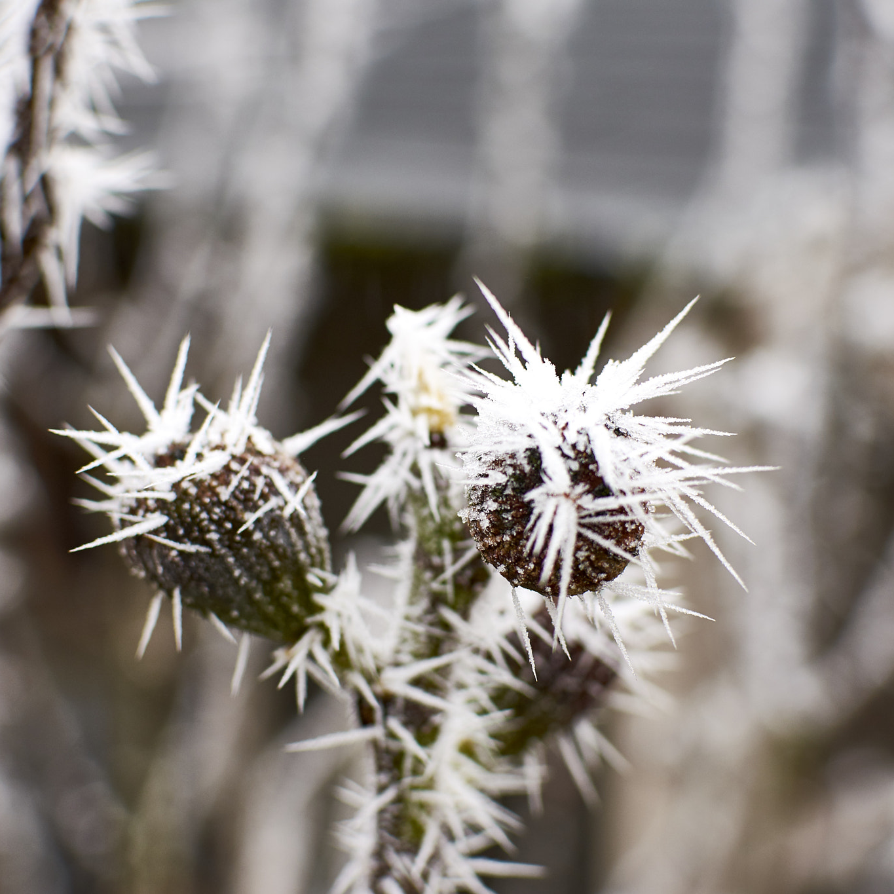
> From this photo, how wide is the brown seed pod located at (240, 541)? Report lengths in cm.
1.4 centimetres
